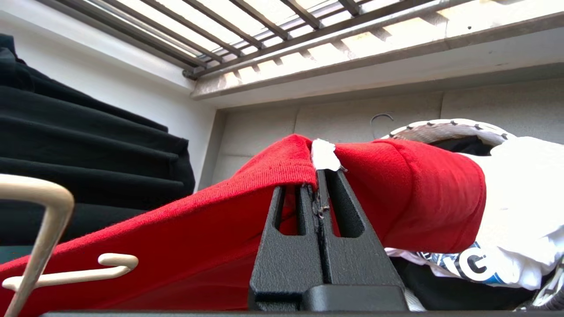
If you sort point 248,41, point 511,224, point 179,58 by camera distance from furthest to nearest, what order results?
point 179,58 > point 248,41 > point 511,224

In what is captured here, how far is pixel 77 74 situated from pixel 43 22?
0.211 metres

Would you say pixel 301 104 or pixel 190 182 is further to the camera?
pixel 301 104

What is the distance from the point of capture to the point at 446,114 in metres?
0.844

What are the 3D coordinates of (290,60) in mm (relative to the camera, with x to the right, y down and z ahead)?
(23, -335, 970)

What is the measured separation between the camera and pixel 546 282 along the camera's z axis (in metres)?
0.376

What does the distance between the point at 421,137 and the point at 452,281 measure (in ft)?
0.896

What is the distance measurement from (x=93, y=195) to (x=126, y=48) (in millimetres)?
873

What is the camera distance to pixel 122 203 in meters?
0.628

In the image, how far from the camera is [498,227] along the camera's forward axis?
408mm

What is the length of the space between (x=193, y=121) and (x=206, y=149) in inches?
6.96

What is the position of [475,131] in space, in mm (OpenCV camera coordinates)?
(333, -47, 490)

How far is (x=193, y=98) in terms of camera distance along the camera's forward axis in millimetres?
1500

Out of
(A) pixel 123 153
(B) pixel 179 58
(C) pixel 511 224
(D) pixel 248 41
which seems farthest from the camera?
(B) pixel 179 58

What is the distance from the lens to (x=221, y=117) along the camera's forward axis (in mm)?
1666

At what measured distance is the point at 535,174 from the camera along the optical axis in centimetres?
38.5

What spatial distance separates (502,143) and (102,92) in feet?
4.673

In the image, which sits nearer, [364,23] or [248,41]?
[364,23]

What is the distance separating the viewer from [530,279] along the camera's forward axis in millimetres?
378

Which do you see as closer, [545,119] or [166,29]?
[545,119]

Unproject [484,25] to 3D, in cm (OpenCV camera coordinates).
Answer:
(39.9, -26.4, 55.7)

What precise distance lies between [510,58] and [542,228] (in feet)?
1.528

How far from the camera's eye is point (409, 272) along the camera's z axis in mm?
517
